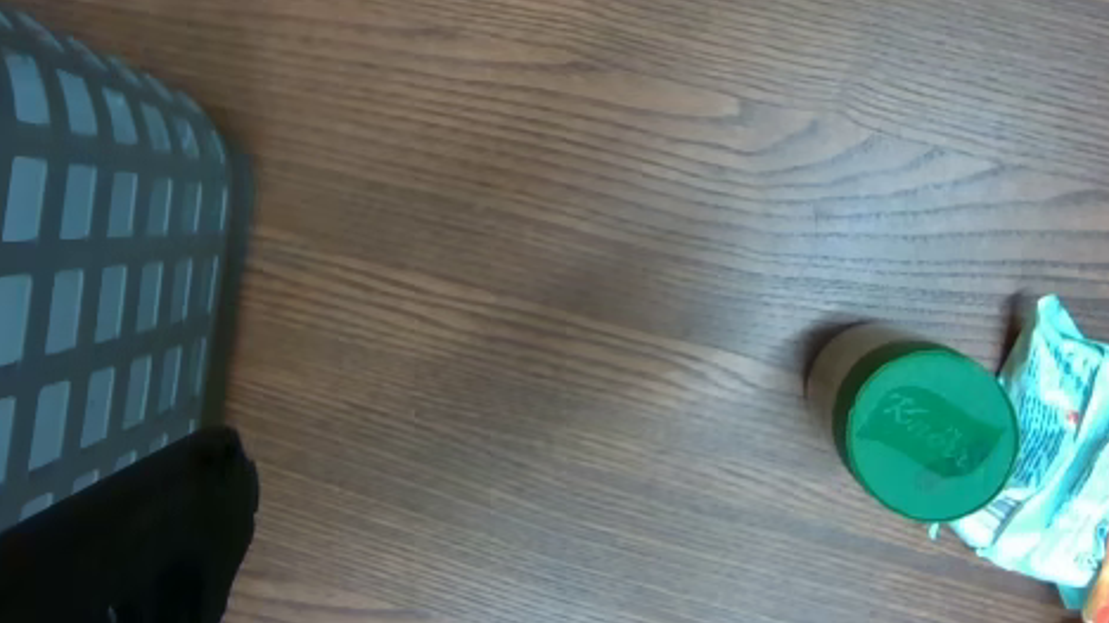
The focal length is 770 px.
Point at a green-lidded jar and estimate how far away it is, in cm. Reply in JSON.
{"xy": [913, 410], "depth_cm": 29.3}
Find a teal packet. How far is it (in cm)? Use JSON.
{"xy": [1093, 394], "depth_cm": 33.4}
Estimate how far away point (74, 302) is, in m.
0.248
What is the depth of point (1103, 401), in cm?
33.2
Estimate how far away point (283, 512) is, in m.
0.381
